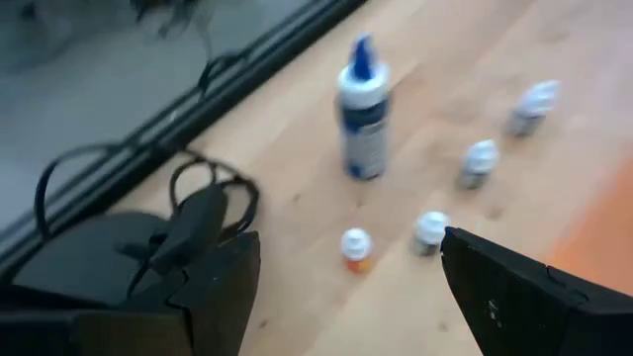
- Where is the blue-capped larger bottle at (363, 78) relative to my fingertips, in my own frame in millimetres?
= 15 right / 48 up / 100 forward
- sideways + vertical offset from gripper axis to the small bottle at (357, 240)
In millimetres, please.
= 13 right / 48 down
- Tool tip moves 42 millimeters along its heading. Still short of the small bottle at (357, 240) afterwards? Yes or no?
= Yes.
